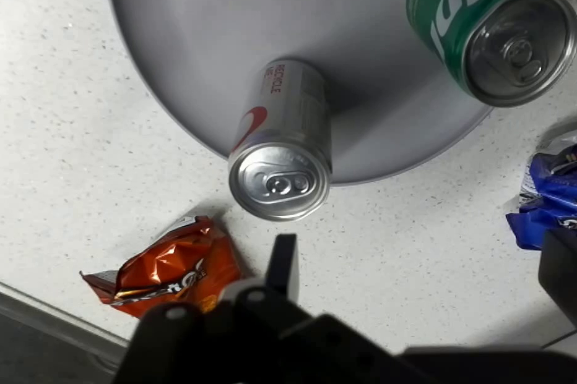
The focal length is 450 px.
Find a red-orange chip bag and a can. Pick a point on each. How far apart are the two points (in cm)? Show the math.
Red-orange chip bag: at (183, 269), depth ≈ 35.4 cm
Can: at (279, 159), depth ≈ 22.8 cm
Difference across the image ≈ 11.8 cm
Depth difference = 35.4 − 22.8 = 12.6 cm
Distance = √(difference across the image² + depth difference²) = √(11.8² + 12.6²) = 17.3 cm
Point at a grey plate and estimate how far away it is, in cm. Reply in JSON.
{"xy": [205, 29], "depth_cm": 29.2}
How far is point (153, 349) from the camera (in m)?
0.094
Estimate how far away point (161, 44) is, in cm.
29.2
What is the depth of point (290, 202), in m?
0.241
